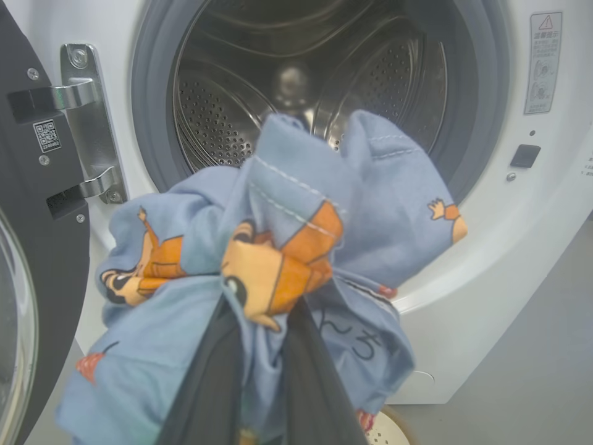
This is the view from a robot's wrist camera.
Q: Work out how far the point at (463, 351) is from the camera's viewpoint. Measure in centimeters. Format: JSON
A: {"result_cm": 45.1}
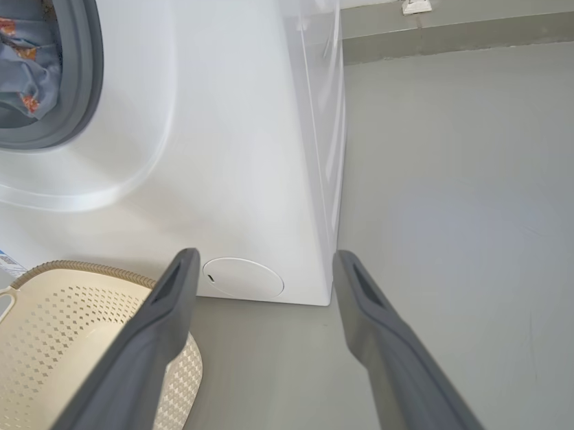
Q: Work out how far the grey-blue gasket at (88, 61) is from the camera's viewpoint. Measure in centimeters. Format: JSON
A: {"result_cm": 24.4}
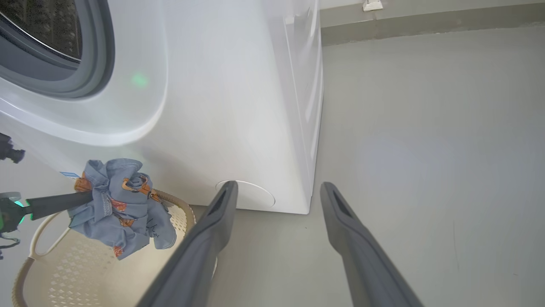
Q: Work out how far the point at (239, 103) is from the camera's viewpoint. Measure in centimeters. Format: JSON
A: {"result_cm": 20.4}
